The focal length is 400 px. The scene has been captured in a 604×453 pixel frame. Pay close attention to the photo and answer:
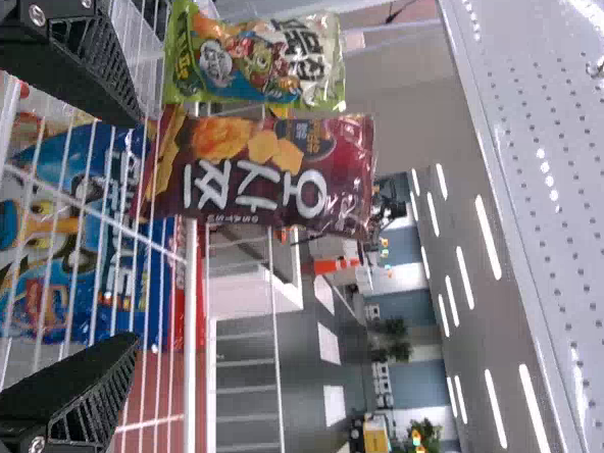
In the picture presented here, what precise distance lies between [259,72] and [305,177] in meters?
0.146

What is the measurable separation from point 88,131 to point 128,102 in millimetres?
384

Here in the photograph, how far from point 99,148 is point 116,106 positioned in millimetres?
364

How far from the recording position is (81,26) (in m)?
0.111

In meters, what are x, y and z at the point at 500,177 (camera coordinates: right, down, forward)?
(0.204, -0.051, 0.412)

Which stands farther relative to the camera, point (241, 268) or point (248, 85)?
point (241, 268)

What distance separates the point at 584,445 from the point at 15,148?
659mm

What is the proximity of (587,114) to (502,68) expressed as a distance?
10.2 cm

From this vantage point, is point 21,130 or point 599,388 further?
point 21,130

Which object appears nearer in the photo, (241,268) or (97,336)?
(97,336)

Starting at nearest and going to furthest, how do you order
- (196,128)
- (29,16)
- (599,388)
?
(29,16)
(599,388)
(196,128)

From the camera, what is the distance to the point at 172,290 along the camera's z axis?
432 mm

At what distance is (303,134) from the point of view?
16.75 inches

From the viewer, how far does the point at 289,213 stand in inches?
16.16

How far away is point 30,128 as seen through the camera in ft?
1.605

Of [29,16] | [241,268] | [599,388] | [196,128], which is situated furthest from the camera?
[241,268]

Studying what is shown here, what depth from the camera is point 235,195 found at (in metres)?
0.406

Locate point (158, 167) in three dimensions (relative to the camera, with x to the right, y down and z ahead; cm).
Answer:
(-15.0, -6.2, 42.2)

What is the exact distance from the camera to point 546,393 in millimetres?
343

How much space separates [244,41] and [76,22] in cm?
38.4

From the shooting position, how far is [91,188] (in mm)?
436

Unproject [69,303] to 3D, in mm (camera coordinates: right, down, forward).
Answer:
(-218, 73, 375)

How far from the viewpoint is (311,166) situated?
0.413 meters
